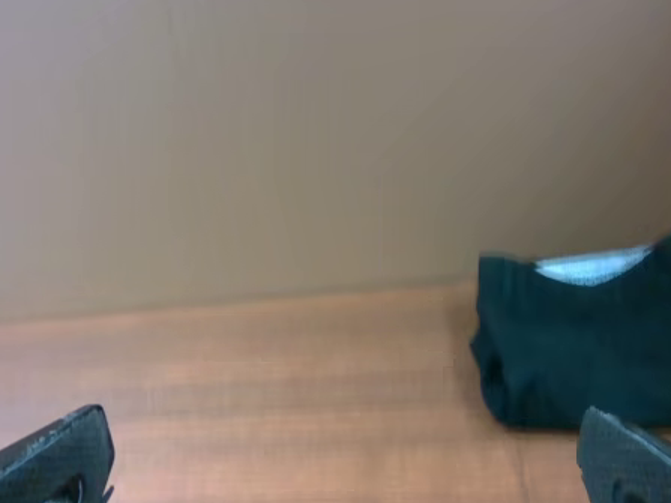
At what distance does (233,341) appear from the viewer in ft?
1.86

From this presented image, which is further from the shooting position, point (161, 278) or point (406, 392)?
point (161, 278)

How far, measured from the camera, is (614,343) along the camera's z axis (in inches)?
16.75

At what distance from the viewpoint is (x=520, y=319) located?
1.557ft

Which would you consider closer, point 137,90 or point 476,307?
point 476,307

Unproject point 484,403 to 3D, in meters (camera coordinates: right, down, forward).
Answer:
(0.125, 0.128, 0.403)

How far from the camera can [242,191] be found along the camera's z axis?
59.8cm

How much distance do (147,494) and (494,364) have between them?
0.30 meters

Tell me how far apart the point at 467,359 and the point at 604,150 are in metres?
0.29

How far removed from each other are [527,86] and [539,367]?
30.2 cm

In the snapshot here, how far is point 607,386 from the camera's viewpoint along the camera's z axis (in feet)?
1.24

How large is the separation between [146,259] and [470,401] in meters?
0.45

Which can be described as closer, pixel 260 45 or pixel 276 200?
pixel 260 45

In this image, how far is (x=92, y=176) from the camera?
0.61m

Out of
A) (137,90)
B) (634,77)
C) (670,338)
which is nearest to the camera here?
(670,338)

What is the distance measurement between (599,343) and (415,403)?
0.582 feet

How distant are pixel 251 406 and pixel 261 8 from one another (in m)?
0.40

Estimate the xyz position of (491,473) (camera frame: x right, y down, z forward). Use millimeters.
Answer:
(109, 156, 335)

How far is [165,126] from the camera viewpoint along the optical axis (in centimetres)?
57.1

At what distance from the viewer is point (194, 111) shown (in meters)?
0.56

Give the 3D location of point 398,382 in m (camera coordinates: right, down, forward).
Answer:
(0.059, 0.121, 0.448)

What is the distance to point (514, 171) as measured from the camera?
0.56 metres

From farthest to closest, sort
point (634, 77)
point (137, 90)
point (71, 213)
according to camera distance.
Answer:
point (71, 213), point (137, 90), point (634, 77)
